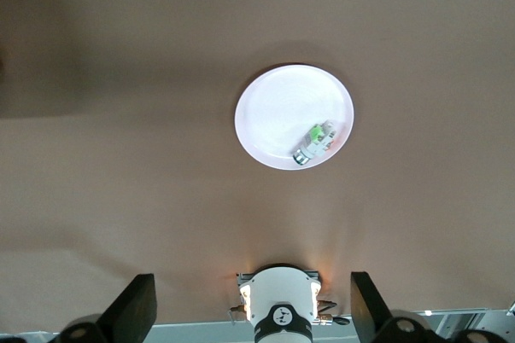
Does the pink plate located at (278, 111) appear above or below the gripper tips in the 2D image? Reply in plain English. In the 2D image, the pink plate located at (278, 111) is above the gripper tips.
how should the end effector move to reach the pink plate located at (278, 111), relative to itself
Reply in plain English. To get to the pink plate located at (278, 111): 0.8 in to the right, 3.6 in up and 14.4 in forward.
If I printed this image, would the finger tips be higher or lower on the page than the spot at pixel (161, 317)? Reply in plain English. In the image, the finger tips appear higher than the spot at pixel (161, 317).
